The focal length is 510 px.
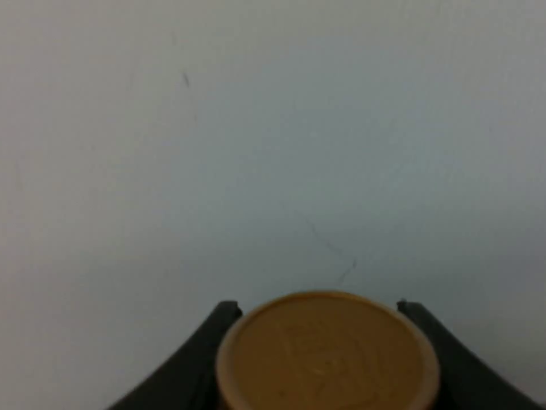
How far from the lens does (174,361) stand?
8.9cm

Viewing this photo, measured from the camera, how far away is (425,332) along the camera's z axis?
9.6 cm

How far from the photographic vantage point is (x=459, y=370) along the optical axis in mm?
83

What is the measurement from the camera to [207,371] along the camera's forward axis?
0.08 metres

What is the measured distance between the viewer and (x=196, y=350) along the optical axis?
9.2cm

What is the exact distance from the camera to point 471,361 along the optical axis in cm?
8.4
